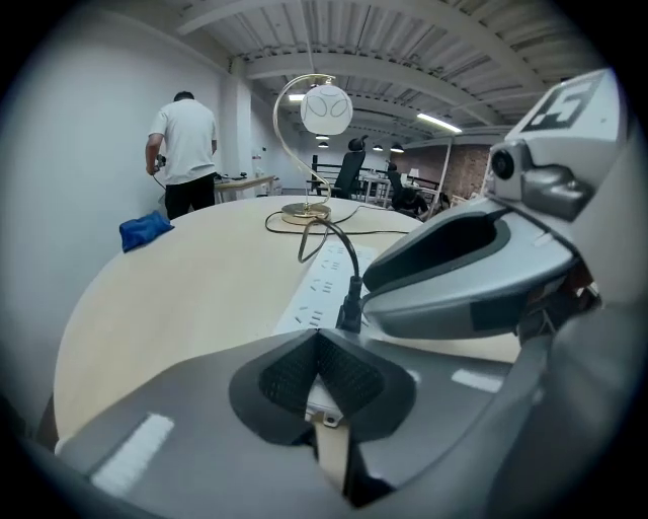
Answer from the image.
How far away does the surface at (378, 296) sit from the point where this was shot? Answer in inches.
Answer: It's roughly 2.8 inches from the lens.
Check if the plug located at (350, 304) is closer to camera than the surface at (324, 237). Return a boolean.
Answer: true
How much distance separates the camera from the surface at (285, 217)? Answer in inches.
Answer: Estimated at 15.2 inches.
